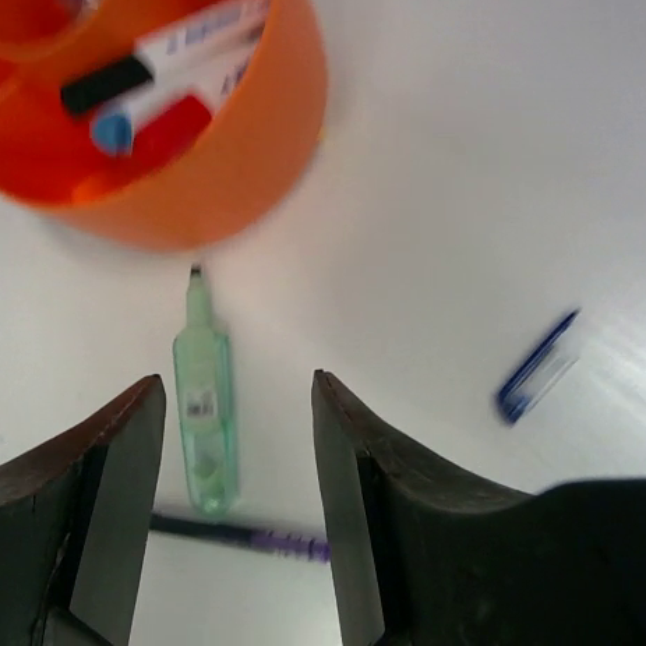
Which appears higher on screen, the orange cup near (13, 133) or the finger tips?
In the photo, the orange cup near (13, 133) appears higher than the finger tips.
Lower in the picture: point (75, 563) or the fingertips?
Point (75, 563) is lower in the picture.
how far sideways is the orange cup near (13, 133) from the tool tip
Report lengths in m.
0.093 metres to the left, more or less.
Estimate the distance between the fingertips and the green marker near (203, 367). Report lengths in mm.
Estimated at 106 millimetres.
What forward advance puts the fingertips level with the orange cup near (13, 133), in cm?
11.8 centimetres along the approach axis.
